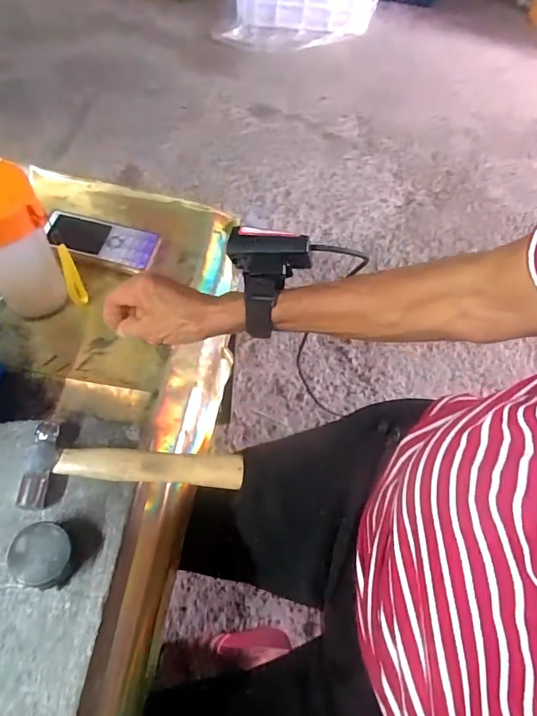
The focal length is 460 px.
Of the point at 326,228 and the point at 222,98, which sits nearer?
the point at 326,228

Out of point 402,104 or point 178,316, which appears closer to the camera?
point 178,316

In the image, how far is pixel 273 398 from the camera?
1.038m

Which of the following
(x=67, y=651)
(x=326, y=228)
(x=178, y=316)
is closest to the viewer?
(x=67, y=651)

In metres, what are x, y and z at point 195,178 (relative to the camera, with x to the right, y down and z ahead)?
(-0.221, -0.526, 1.389)

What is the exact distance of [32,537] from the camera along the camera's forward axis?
0.891ft

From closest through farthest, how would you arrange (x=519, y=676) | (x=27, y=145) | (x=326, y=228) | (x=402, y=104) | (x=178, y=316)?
(x=519, y=676) < (x=178, y=316) < (x=326, y=228) < (x=27, y=145) < (x=402, y=104)

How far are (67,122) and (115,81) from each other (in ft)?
0.867

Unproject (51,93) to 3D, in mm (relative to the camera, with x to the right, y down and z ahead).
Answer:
(-771, -928, 1653)

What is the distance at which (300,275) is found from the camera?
1234 mm

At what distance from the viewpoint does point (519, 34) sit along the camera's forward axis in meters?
2.099

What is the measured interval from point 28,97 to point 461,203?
1508 mm

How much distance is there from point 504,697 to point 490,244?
4.374 feet

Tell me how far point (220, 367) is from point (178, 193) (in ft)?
3.380

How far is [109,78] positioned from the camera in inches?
67.75

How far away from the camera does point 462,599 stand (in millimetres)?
240

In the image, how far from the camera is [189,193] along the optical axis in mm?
1375

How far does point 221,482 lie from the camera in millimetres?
316

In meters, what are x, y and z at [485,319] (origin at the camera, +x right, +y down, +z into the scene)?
(0.153, -0.026, 0.335)

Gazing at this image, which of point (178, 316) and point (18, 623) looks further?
point (178, 316)

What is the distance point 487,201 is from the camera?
1.461 meters

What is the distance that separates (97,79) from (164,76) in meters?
0.241

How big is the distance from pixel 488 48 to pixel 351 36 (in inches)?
21.71
